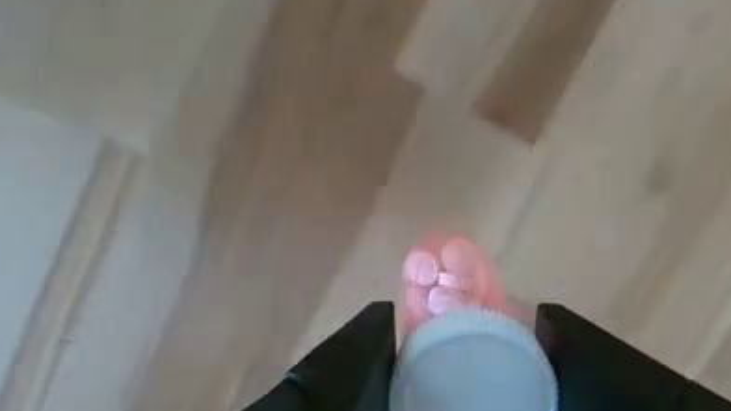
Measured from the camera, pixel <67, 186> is 16 cm away.
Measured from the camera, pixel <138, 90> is 15 cm away.
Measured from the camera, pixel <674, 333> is 18 cm away.
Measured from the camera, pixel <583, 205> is 17 cm away.
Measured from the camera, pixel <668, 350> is 18 cm away.
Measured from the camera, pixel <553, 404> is 9 cm away.
